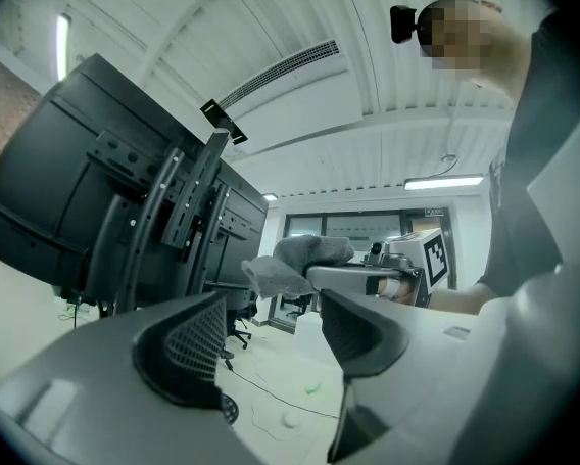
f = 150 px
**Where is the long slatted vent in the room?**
The long slatted vent is up at the ceiling, above the large black screen's right side.

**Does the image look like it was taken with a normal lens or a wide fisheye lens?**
It looks like a wide fisheye lens, since the view is strongly curved and the corners are dark.

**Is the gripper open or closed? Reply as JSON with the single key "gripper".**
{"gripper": "open"}

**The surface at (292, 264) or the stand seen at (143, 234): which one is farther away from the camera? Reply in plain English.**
The stand seen at (143, 234), it's more distant.

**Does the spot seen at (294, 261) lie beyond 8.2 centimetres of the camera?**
Yes

